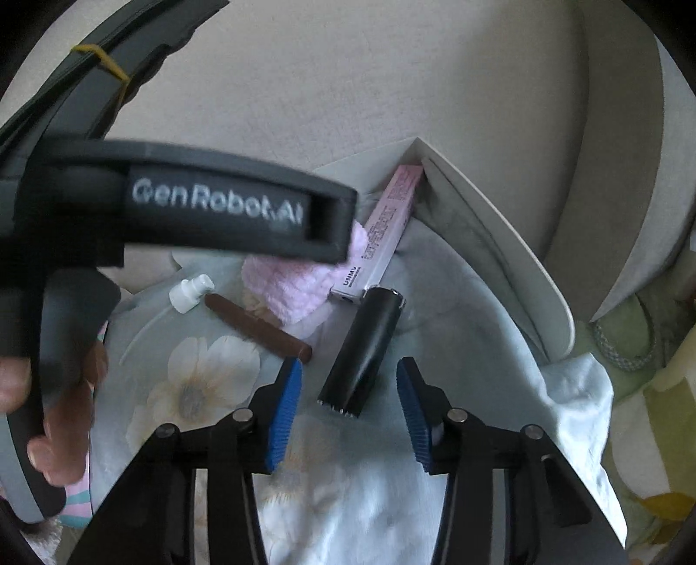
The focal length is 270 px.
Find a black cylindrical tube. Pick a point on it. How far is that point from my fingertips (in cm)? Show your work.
Where the fingertips would meet: pixel (348, 364), depth ~ 12.9 cm
Black cylindrical tube: pixel (349, 383), depth ~ 12.1 cm
Ahead = object depth - fingertip depth = 12.1 - 12.9 = -0.8 cm
Right of the fingertips ~ 0.0 cm
Down from the fingertips ~ 0.7 cm
Distance = sqrt(ahead**2 + right**2 + down**2) = sqrt((-0.8)**2 + 0.0**2 + 0.7**2) = 1.1 cm
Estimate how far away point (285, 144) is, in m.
0.185
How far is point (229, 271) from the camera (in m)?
0.237
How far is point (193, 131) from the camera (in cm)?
15.6
